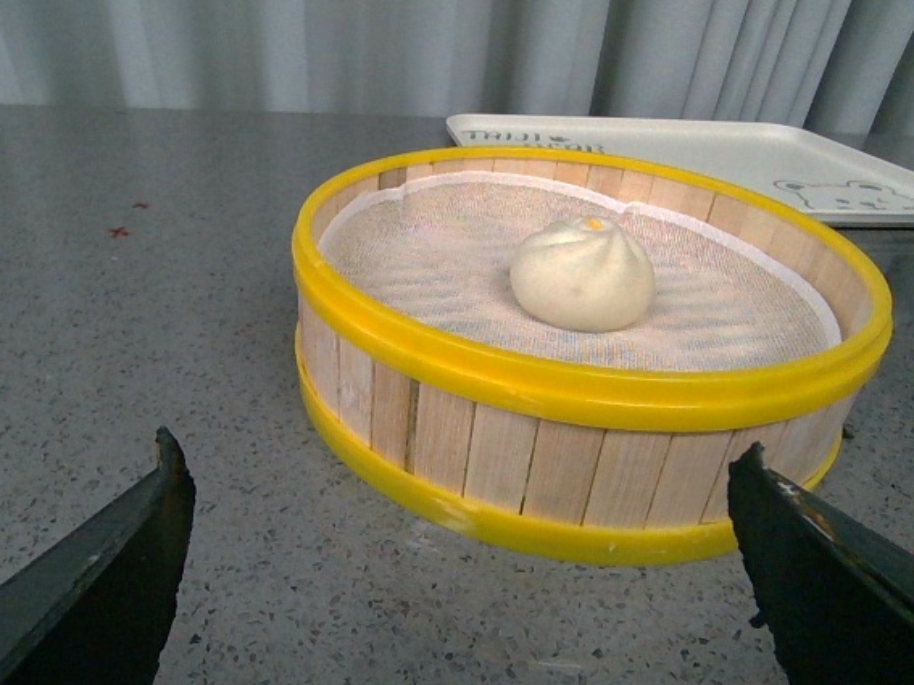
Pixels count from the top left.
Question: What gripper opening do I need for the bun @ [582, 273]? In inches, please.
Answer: 2.3 inches

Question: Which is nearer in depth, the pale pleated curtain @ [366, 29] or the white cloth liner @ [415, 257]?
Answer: the white cloth liner

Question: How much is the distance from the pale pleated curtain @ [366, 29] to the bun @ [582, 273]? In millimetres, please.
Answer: 545 millimetres

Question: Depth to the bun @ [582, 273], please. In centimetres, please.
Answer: 25.0 centimetres

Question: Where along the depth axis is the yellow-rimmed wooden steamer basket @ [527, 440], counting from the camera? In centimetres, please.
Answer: 17.7 centimetres

